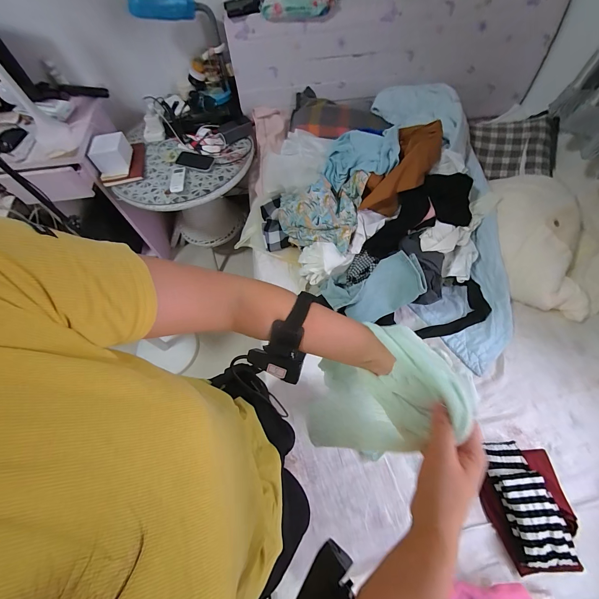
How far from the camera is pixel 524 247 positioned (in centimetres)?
89.3

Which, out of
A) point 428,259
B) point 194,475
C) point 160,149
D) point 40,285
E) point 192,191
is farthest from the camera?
point 160,149

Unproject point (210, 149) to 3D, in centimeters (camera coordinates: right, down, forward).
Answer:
(-36.2, -60.7, 115.0)

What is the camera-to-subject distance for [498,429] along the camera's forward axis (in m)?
0.764

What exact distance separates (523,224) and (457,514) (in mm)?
977

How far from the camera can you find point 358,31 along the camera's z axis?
1.018 metres

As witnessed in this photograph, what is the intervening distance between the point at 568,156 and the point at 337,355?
1327 millimetres

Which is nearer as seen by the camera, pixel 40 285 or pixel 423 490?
pixel 40 285

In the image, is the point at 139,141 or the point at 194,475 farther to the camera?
the point at 139,141

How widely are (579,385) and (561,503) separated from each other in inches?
13.13

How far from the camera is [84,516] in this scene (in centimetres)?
15.4

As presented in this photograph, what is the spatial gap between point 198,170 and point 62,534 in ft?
3.892

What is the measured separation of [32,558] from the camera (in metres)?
0.133

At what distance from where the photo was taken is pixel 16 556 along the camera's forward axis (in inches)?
5.12

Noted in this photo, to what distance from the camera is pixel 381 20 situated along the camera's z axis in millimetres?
1024

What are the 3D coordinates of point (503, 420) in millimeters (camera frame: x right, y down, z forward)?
(560, 331, 778)

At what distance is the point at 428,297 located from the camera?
0.796 metres

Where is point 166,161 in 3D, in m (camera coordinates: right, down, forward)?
(-0.536, -0.556, 1.143)

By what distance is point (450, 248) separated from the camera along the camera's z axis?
2.837 feet

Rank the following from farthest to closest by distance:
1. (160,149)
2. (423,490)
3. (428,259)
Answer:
(160,149) → (428,259) → (423,490)

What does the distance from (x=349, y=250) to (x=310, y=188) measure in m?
0.234

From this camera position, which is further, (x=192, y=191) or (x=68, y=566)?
(x=192, y=191)

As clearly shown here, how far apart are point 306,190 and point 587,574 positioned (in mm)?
1187
